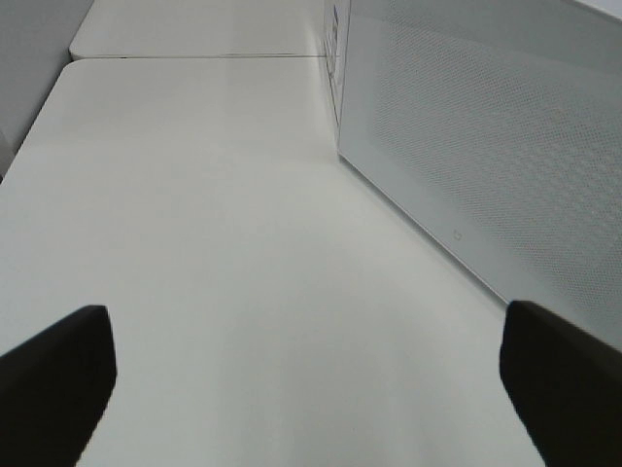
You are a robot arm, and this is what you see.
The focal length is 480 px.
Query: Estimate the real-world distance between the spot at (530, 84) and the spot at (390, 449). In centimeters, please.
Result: 24.4 centimeters.
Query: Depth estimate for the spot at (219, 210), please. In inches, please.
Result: 18.5 inches.
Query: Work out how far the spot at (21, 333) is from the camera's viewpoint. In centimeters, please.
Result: 38.3 centimeters.
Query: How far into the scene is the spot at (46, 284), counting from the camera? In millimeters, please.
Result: 416 millimeters.
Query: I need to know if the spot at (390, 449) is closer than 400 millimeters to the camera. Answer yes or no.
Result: Yes.
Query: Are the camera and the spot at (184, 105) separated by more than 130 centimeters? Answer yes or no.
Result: No.
